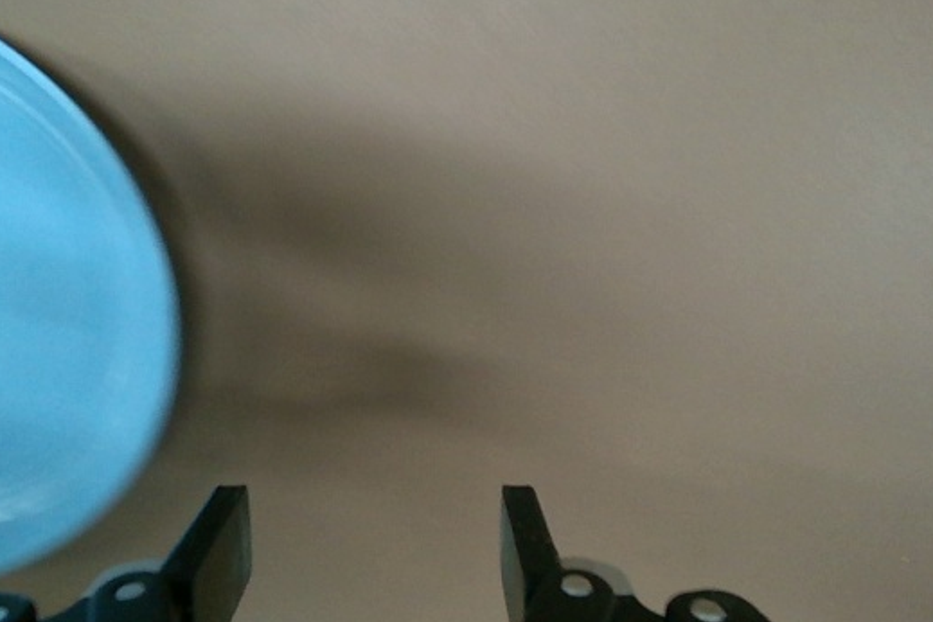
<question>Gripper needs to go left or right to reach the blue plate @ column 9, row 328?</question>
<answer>left</answer>
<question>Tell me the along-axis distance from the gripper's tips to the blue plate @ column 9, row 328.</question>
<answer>7 cm</answer>
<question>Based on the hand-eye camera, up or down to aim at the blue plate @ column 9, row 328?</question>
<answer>up</answer>
